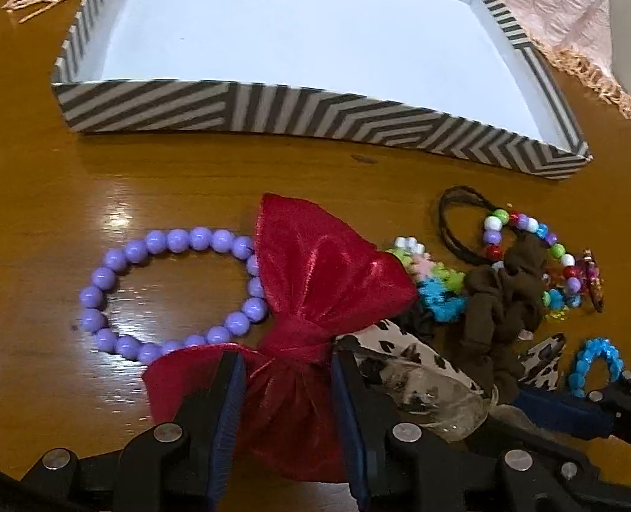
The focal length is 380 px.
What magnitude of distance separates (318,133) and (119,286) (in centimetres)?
11.7

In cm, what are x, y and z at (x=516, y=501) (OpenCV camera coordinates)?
(4.0, 4.6, 5.3)

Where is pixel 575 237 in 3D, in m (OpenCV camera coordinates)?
(0.193, -0.015, 0.227)

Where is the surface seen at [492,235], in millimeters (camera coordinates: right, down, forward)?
(96, -11, 186)

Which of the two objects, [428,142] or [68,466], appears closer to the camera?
[68,466]

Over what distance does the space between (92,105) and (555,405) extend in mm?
246

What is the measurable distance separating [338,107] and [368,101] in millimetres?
13

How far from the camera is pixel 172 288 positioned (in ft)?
0.461

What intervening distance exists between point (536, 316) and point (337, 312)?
0.103 m

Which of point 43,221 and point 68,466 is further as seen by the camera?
point 43,221

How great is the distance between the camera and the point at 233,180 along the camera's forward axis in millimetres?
165

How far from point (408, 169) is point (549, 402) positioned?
14.0 centimetres

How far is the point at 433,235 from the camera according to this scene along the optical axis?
18.5 centimetres

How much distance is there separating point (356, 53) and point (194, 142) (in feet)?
0.413

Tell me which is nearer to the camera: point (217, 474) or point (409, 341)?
point (217, 474)

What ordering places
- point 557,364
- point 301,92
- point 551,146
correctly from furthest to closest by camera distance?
1. point 551,146
2. point 557,364
3. point 301,92

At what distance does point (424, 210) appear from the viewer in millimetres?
189

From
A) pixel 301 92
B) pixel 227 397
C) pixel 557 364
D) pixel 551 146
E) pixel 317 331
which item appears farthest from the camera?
pixel 551 146

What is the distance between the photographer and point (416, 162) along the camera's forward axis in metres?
0.200

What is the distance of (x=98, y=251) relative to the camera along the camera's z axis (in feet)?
0.449

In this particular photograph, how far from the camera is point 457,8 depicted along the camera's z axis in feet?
0.967

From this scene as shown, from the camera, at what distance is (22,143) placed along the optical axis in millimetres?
141

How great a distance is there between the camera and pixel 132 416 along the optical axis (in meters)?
0.119
